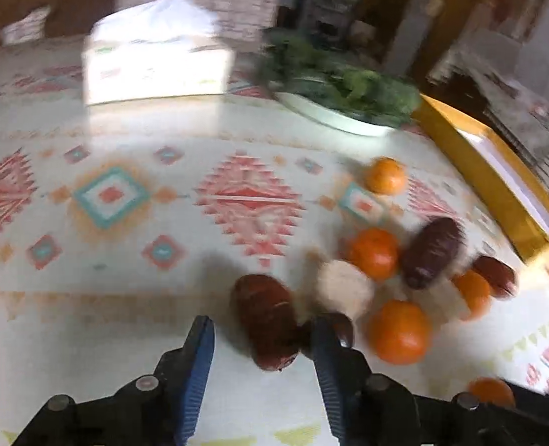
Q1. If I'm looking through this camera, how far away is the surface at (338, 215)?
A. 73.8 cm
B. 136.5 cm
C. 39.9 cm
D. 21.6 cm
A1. D. 21.6 cm

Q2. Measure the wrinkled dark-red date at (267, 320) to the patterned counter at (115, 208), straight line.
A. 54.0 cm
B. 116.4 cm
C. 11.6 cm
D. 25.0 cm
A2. C. 11.6 cm

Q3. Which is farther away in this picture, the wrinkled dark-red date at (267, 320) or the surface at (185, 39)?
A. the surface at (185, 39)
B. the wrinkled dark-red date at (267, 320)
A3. A. the surface at (185, 39)

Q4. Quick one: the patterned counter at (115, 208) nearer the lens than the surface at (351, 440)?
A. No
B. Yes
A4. A. No

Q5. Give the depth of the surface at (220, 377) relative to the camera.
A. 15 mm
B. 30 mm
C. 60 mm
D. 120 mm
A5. D. 120 mm

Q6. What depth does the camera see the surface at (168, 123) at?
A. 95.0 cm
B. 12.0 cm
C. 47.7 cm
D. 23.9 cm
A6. D. 23.9 cm

